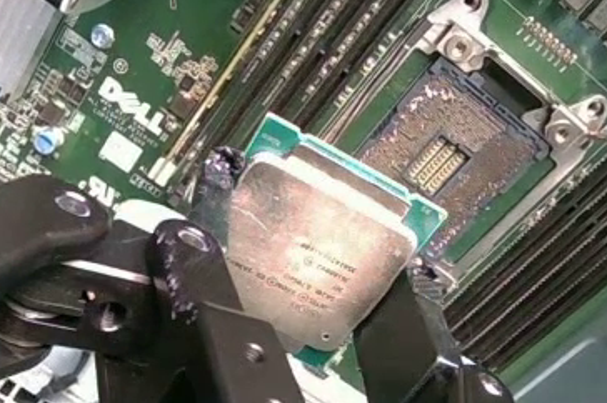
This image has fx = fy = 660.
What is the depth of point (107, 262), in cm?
11.0
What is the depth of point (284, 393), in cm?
8.4
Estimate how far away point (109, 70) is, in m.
0.23
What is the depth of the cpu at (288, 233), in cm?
14.5
